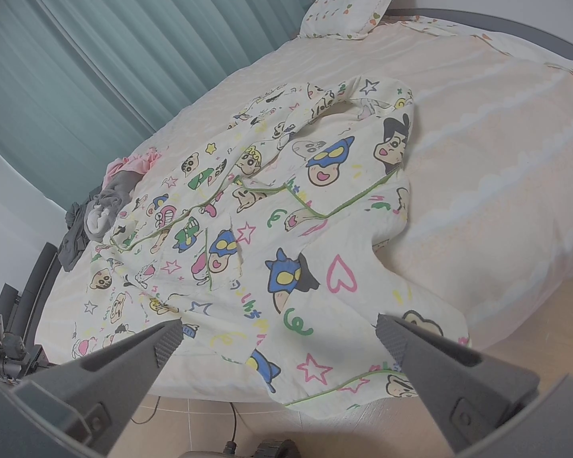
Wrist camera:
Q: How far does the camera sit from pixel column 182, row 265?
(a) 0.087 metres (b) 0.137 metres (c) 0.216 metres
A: c
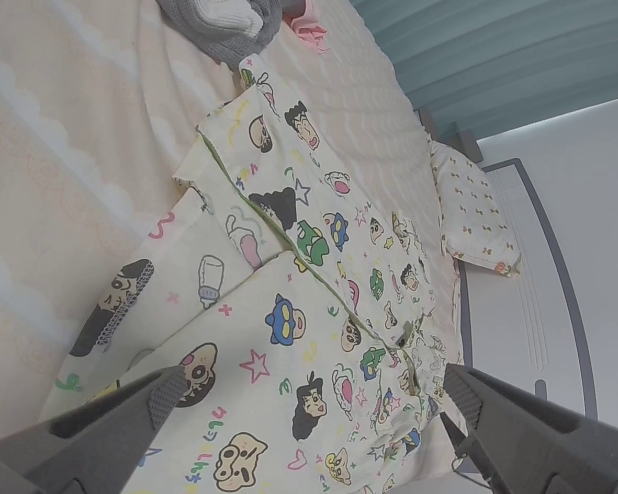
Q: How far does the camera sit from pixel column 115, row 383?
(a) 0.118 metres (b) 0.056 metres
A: a
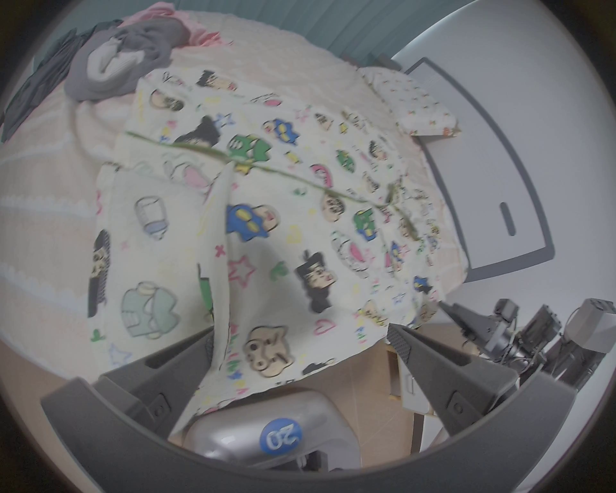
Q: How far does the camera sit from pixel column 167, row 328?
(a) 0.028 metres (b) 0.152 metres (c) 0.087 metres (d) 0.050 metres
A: c
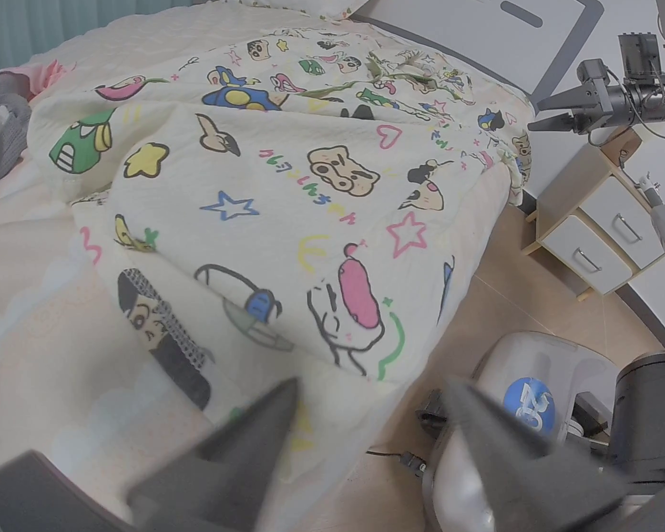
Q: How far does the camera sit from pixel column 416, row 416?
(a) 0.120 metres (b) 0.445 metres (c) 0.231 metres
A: b
